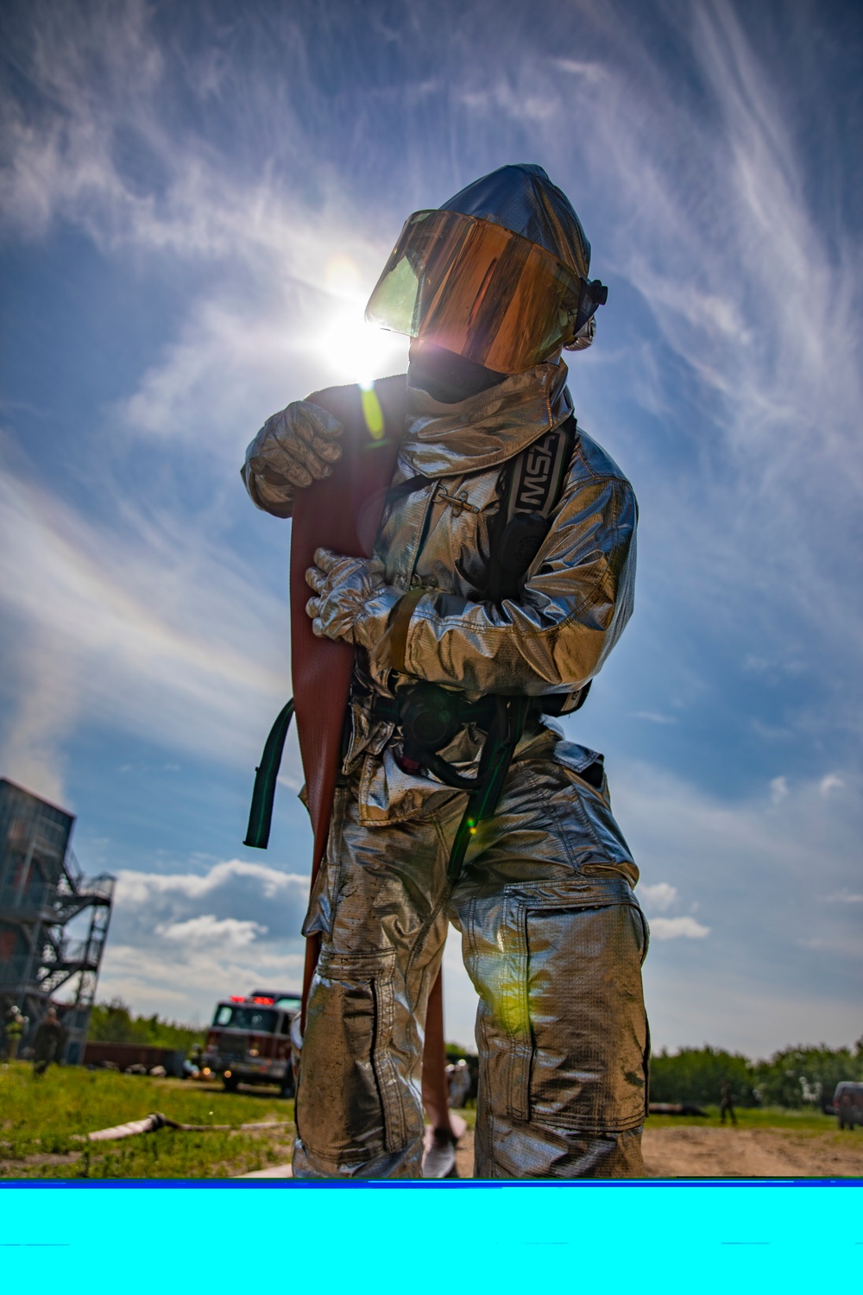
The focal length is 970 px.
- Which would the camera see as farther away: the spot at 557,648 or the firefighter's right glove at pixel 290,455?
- the firefighter's right glove at pixel 290,455
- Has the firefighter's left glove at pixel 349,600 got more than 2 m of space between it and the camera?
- no
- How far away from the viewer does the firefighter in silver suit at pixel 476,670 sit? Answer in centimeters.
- 126.2 cm
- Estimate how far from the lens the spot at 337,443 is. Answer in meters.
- 1.465 m
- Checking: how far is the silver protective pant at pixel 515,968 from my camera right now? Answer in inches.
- 48.4 in
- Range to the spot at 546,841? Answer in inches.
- 50.2 in
